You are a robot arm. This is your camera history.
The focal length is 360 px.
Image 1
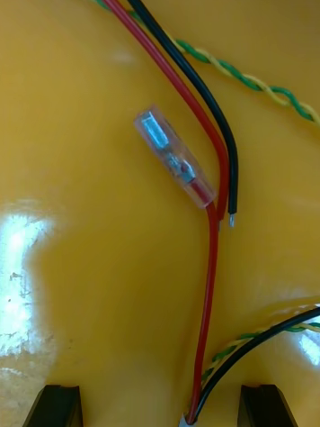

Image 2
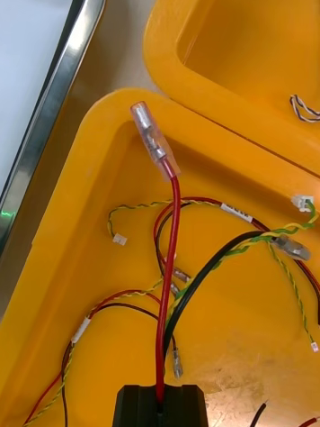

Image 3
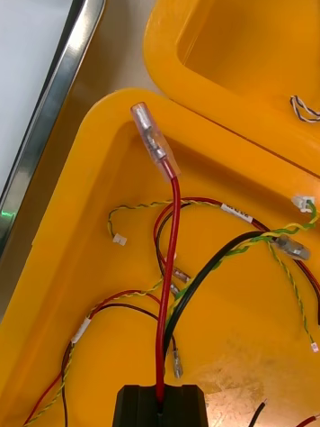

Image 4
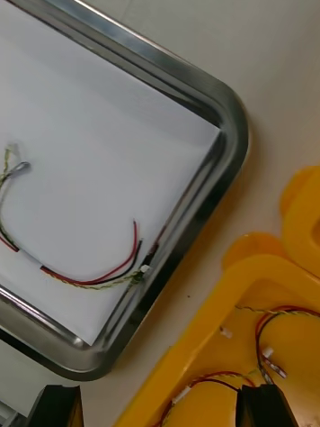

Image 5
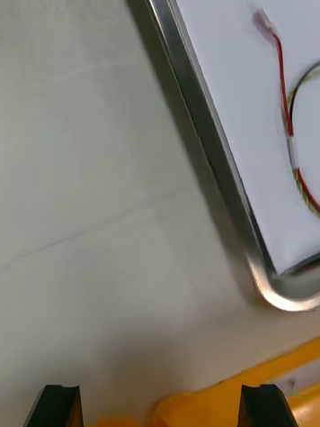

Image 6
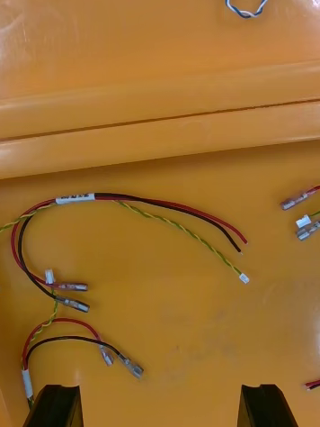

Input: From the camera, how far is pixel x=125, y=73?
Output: I'd say 0.199 m.
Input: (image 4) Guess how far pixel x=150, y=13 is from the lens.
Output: 0.238 m, roughly.
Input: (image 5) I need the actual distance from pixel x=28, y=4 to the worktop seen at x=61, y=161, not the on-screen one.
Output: The distance is about 0.094 m.
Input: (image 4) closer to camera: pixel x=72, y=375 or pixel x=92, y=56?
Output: Looks like pixel x=92, y=56.
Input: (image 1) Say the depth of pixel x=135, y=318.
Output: 0.090 m from the camera.
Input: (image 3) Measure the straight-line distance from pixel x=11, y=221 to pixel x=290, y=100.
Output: Close to 0.188 m.
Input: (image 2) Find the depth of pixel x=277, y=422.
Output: That's 0.278 m.
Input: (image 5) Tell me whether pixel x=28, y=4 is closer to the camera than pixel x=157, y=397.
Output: Yes
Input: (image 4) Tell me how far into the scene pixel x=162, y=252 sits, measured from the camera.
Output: That's 0.257 m.
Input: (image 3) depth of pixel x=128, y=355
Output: Roughly 0.264 m.
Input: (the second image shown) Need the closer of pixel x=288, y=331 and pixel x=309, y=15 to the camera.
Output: The nearer one is pixel x=309, y=15.
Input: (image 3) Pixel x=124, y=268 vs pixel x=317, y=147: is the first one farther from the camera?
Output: Yes
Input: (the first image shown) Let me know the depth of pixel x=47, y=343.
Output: The camera is 0.092 m from pixel x=47, y=343.
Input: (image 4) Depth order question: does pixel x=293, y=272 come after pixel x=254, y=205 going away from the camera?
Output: No
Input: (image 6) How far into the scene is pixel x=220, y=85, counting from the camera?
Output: About 0.141 m.
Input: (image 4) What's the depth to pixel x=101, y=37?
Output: Close to 0.237 m.
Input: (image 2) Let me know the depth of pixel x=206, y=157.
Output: The depth is 0.171 m.
